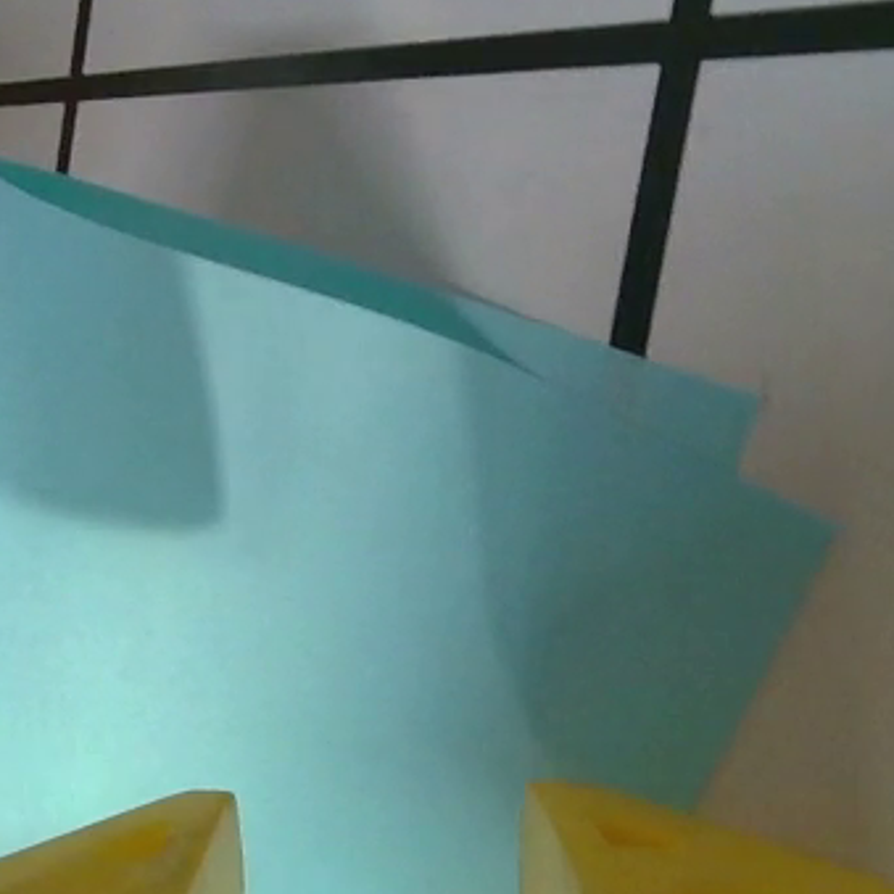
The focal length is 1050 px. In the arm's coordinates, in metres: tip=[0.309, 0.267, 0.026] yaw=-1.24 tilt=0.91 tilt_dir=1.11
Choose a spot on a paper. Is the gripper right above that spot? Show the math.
Paper: pixel (278, 634)
Spot straight below the gripper: (455, 820)
Gap right in the image ≈ -0.015 m
Gap up in the image ≈ 0.018 m
Image right, in the arm's axes = (cos(yaw), sin(yaw)) = (cos(-1.24), sin(-1.24)) = (0.325, -0.946)
Image up, in the arm's axes = (-sin(yaw), cos(yaw)) = (0.946, 0.325)
Move = gap right × image right + gap up × image up = -0.015 × (0.325, -0.946) + 0.018 × (0.946, 0.325) = (0.012, 0.020) m
Target = tip + move = (0.309, 0.267) + (0.012, 0.020) = (0.321, 0.287) m
Distance to move = √(0.012² + 0.020²) = 0.023 m
Lined up (within 0.02 m)? 0.023 ≥ 0.02, so no
